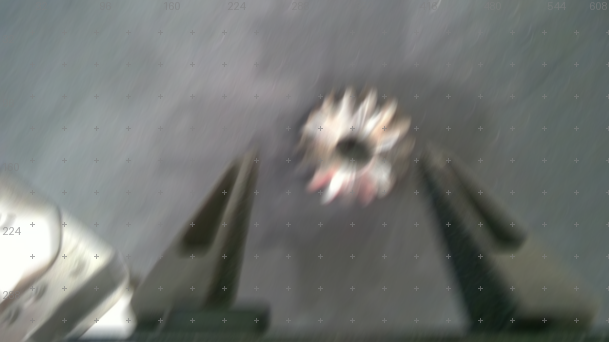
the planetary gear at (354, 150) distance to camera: 119 millimetres
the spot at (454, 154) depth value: 137 millimetres
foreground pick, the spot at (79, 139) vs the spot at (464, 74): the spot at (464, 74)
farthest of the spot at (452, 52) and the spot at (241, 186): the spot at (452, 52)
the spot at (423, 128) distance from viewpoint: 134 millimetres
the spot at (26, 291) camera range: 258 millimetres
